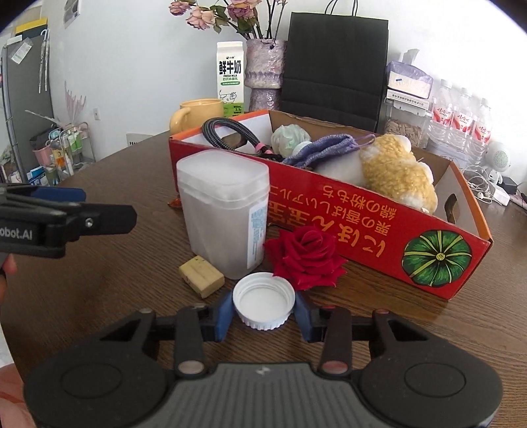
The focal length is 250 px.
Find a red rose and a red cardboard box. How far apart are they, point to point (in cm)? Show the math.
Red rose: pixel (302, 256), depth ~ 16.7 cm
Red cardboard box: pixel (436, 252), depth ~ 15.7 cm
Offset across the image ~ 10.8 cm
Depth offset = 16.7 - 15.7 = 1.0 cm
Distance = sqrt(offset across the image**2 + depth offset**2) = sqrt(10.8**2 + 1.0**2) = 10.8 cm
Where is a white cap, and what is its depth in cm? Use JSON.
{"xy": [262, 298], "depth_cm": 14.0}
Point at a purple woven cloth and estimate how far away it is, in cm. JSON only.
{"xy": [330, 146], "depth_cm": 21.9}
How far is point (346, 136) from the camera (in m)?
0.200
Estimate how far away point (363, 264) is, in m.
0.204
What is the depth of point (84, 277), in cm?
17.8
